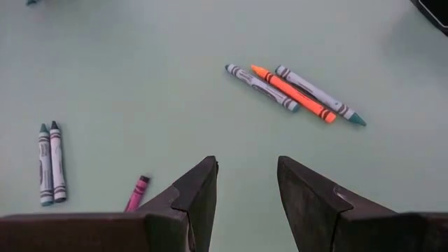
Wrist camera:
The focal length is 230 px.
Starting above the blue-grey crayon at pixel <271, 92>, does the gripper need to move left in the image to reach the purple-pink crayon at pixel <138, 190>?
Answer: Yes.
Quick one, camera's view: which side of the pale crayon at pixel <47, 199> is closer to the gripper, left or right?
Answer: Right.
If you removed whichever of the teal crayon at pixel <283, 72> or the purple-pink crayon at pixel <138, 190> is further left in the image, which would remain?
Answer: The teal crayon.
